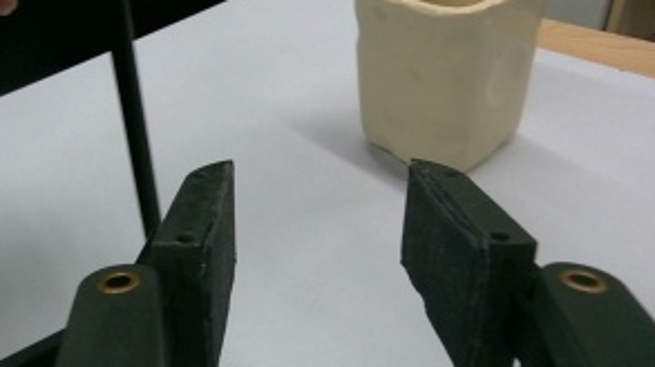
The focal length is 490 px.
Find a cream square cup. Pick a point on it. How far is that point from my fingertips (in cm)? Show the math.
Where the fingertips would meet: at (318, 206), depth ~ 11.2 cm
Cream square cup: at (437, 12), depth ~ 22.8 cm
Forward = object depth - fingertip depth = 22.8 - 11.2 = 11.6 cm
Right of the fingertips ~ 6.5 cm
Down from the fingertips ~ -8.3 cm
Total distance = sqrt(forward**2 + right**2 + down**2) = sqrt(11.6**2 + 6.5**2 + (-8.3)**2) = 15.7 cm
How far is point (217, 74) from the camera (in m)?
0.443
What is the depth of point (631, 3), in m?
1.287
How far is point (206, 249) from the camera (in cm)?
7.6
